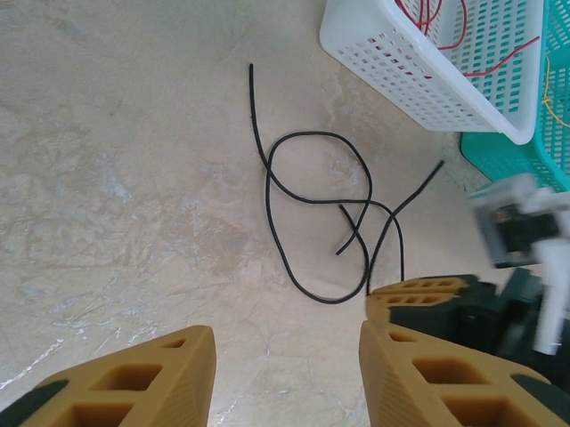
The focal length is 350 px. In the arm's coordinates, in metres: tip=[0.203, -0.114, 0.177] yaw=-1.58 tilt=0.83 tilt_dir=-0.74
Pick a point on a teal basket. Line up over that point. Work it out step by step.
Teal basket: pixel (501, 159)
Spot straight below the gripper: (135, 287)
Error right in the image ≈ 0.413 m
Error up in the image ≈ 0.144 m
Image right, in the arm's axes = (cos(yaw), sin(yaw)) = (cos(-1.58), sin(-1.58)) = (-0.009, -1.000)
Image up, in the arm's axes = (-sin(yaw), cos(yaw)) = (1.000, -0.009)
Move = error right * image right + error up * image up = 0.413 * (-0.009, -1.000) + 0.144 * (1.000, -0.009) = (0.140, -0.414) m
Target = tip + move = (0.203, -0.114) + (0.140, -0.414) = (0.343, -0.528) m
Length of the move = sqrt(0.140^2 + (-0.414)^2) = 0.437 m
Lined up already (within 0.02 m)? 0.437 >= 0.02, so no
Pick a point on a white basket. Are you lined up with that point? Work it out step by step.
White basket: pixel (369, 35)
Spot straight below the gripper: (135, 287)
Error right in the image ≈ 0.151 m
Error up in the image ≈ 0.201 m
Image right, in the arm's axes = (cos(yaw), sin(yaw)) = (cos(-1.58), sin(-1.58)) = (-0.009, -1.000)
Image up, in the arm's axes = (-sin(yaw), cos(yaw)) = (1.000, -0.009)
Move = error right * image right + error up * image up = 0.151 * (-0.009, -1.000) + 0.201 * (1.000, -0.009) = (0.200, -0.153) m
Target = tip + move = (0.203, -0.114) + (0.200, -0.153) = (0.403, -0.267) m
Length of the move = sqrt(0.200^2 + (-0.153)^2) = 0.252 m
Lined up (within 0.02 m)? 0.252 >= 0.02, so no
